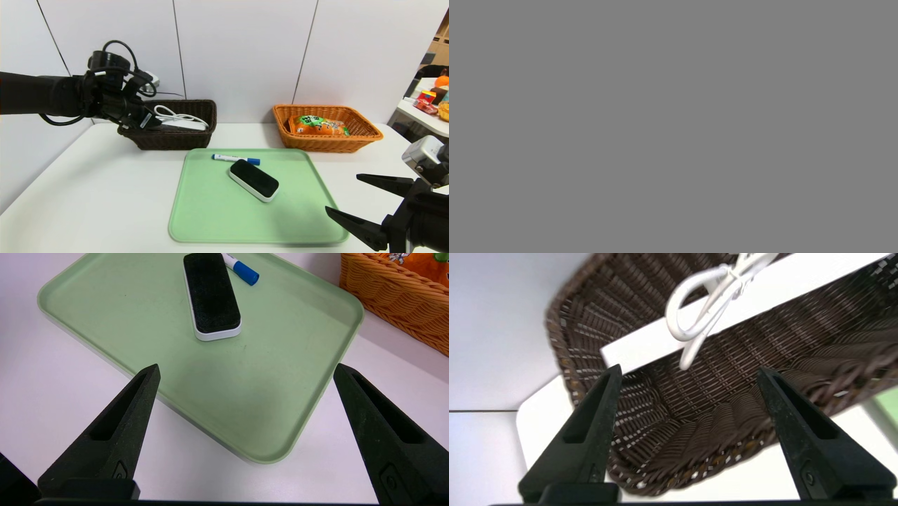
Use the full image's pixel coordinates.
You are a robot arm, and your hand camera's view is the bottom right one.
(1) camera to pixel [605, 363] distance pls
Solution: 210 mm
(2) What is the distance between the camera and the dark basket located at [695, 449]?
Solution: 160 mm
(3) How far does pixel [798, 325] lie from the point of view of this shot?
Solution: 220 mm
(4) So how far away from us is pixel [728, 446] in this picture?
Solution: 141 mm
(5) Between pixel [475, 490] and pixel [531, 326], which is nearer the lens?
Solution: pixel [531, 326]
(6) Pixel [769, 306] is how far from the dark basket located at [695, 449]?
Solution: 121 mm
(7) Is the distance from the camera to pixel [839, 441] greater than the distance to pixel [769, 306]?
Solution: no
(8) Straight-line distance, pixel [605, 363] to pixel [531, 326]?
Solution: 102 mm
